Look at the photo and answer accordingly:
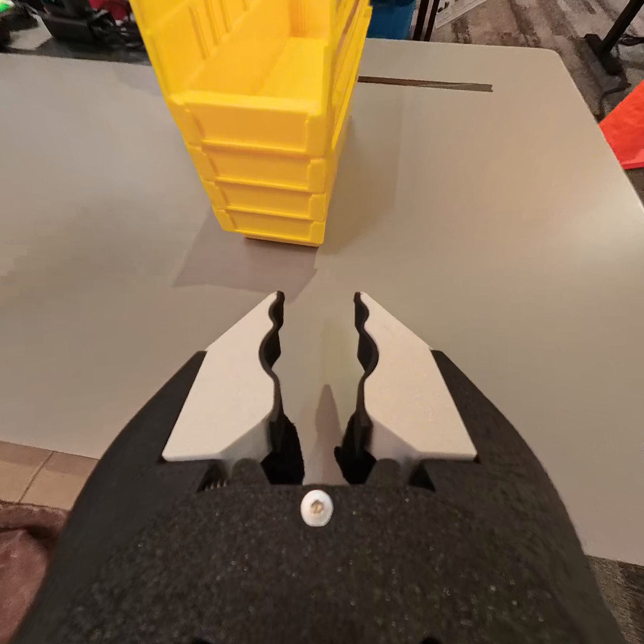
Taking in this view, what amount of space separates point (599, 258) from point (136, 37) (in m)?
0.785

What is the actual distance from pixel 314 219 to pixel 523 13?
3592 millimetres

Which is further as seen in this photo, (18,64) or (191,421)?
(18,64)

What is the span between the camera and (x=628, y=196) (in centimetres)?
31.1

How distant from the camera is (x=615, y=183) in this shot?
0.322m

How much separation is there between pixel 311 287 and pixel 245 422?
0.196m

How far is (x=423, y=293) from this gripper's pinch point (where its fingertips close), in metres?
0.139

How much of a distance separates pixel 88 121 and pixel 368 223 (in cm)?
43.2

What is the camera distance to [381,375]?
0.272 ft

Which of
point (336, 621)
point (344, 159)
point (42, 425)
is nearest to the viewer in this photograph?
point (336, 621)

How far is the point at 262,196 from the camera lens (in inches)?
8.42

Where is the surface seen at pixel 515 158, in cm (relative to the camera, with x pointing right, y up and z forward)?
(24.7, 20.9, 34.5)

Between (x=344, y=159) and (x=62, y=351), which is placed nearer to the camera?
(x=62, y=351)

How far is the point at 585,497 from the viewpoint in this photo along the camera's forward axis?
0.581ft

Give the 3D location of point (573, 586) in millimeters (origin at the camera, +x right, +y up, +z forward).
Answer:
(41, -43, 44)

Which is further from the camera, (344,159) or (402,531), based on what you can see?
(344,159)

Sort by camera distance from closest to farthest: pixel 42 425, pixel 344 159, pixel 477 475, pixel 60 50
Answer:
1. pixel 477 475
2. pixel 42 425
3. pixel 344 159
4. pixel 60 50

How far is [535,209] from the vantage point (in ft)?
0.993

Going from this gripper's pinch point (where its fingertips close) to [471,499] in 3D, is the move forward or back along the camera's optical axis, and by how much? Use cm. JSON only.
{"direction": "back", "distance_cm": 9.8}

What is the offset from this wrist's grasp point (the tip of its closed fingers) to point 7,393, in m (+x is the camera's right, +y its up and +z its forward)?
(-0.244, -0.071, 0.058)

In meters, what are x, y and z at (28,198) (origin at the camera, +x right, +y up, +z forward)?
(-0.340, 0.143, 0.312)

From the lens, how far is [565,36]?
2033mm

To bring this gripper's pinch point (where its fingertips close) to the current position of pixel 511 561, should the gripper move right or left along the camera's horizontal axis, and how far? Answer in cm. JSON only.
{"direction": "right", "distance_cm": 3.1}

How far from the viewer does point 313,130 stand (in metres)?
0.164

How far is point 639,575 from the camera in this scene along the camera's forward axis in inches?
25.29

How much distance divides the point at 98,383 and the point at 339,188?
1.006 feet

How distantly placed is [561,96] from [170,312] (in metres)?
0.635
